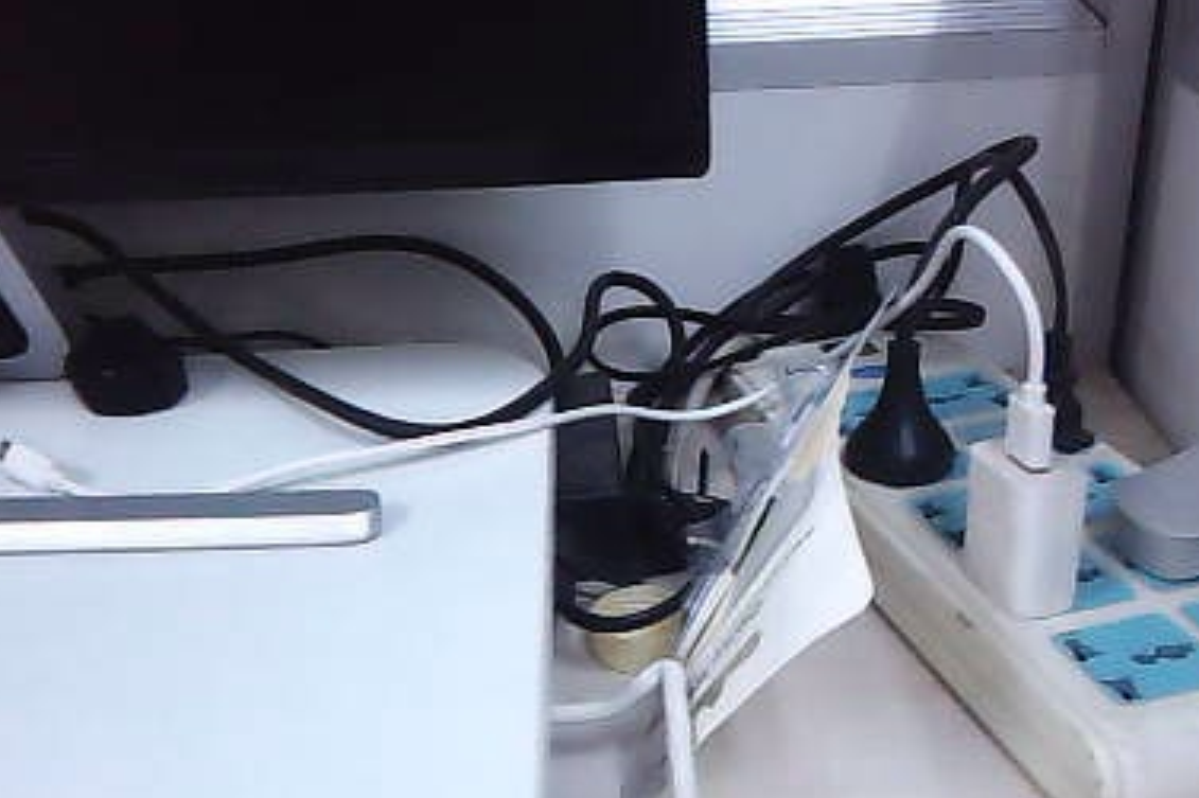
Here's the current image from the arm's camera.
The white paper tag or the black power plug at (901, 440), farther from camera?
the black power plug
